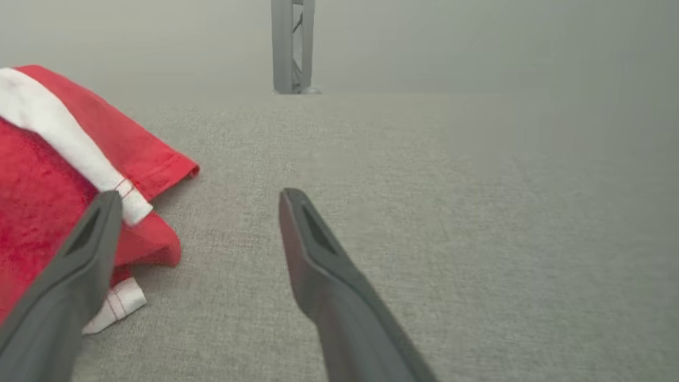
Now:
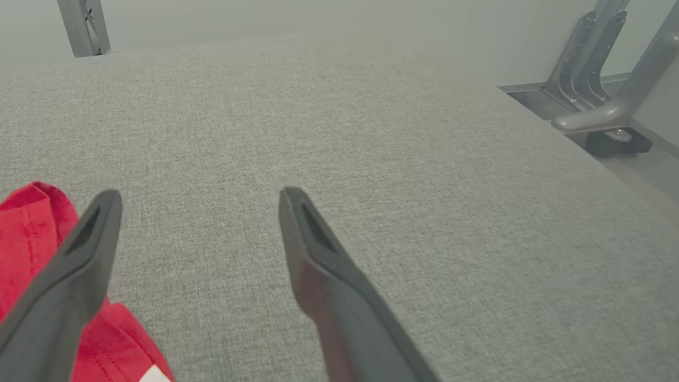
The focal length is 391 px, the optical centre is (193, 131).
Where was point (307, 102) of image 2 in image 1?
[640, 192]
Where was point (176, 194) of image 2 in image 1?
[504, 279]
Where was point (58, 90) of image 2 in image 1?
[311, 129]
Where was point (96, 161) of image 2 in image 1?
[386, 217]
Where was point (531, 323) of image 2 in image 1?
out of view
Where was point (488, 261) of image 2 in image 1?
out of view
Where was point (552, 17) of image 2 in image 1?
out of view
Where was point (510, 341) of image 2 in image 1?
out of view
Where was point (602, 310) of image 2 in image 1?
out of view
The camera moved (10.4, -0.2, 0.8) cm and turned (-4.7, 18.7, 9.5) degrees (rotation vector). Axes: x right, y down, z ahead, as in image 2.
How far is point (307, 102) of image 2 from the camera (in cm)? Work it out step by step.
In image 1: (640, 192)
Lens distortion: too large to triangulate
Depth ~ 30.3 cm
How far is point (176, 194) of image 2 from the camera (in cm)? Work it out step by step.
In image 1: (504, 279)
Lens distortion: too large to triangulate
Depth ~ 22.9 cm
